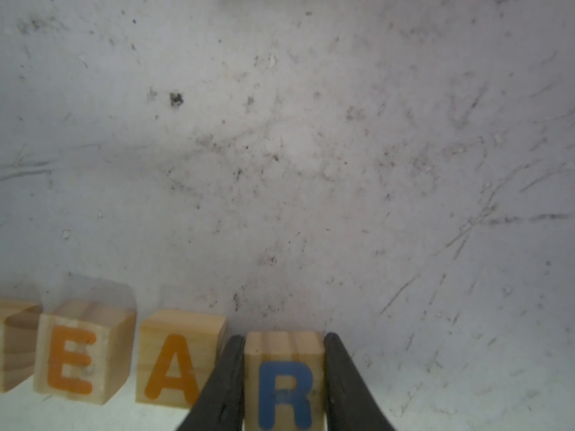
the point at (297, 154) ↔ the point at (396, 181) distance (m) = 0.042
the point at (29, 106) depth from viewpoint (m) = 0.101
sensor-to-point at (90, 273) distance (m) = 0.105
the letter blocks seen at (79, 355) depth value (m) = 0.093
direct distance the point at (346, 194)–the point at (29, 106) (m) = 0.141
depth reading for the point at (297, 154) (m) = 0.101
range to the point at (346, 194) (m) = 0.101
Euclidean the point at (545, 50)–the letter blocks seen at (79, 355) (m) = 0.215
